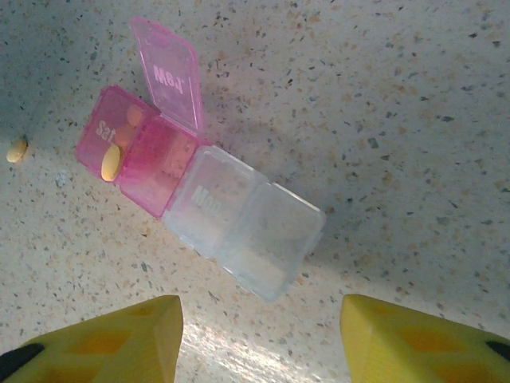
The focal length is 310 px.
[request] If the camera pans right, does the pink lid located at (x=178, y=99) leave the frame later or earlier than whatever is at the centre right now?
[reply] Earlier
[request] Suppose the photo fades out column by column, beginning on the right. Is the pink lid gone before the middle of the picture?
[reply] No
